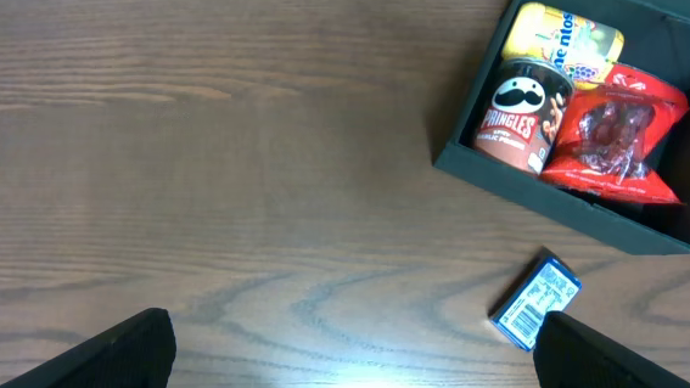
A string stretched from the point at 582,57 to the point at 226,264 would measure 37 centimetres.
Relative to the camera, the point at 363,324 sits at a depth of 37 centimetres.
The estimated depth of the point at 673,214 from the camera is 32 centimetres.
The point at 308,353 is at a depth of 36 centimetres.
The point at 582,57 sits 34 centimetres from the camera.
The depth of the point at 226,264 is 38 centimetres.
